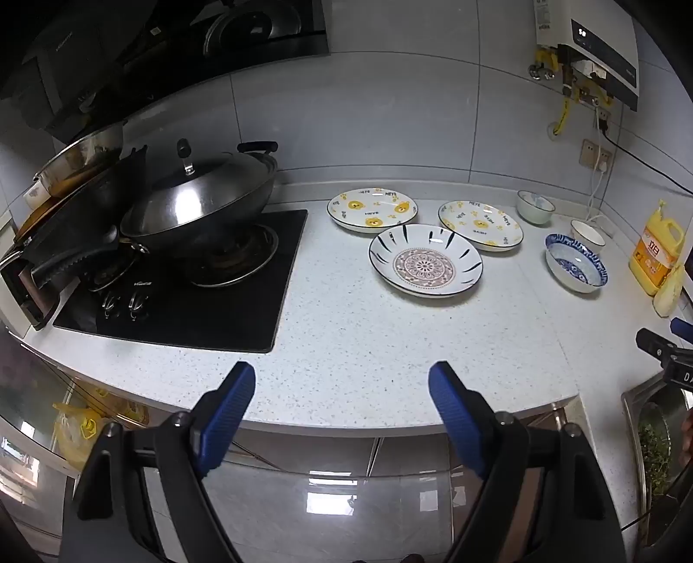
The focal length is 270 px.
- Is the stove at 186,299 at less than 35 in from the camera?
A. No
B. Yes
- B
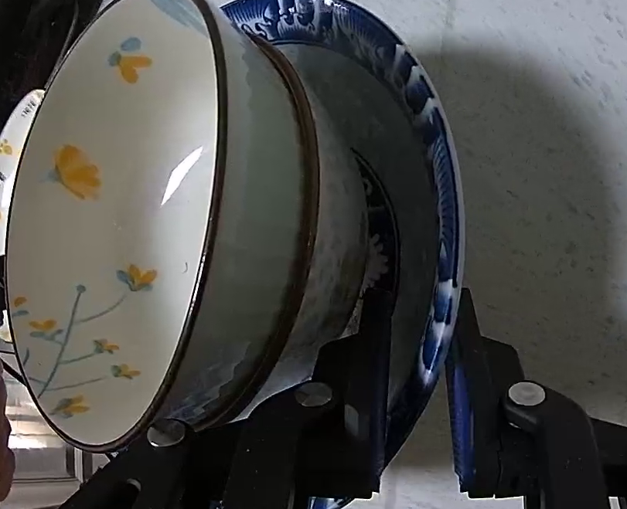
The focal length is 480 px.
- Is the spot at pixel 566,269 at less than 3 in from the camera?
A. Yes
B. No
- B
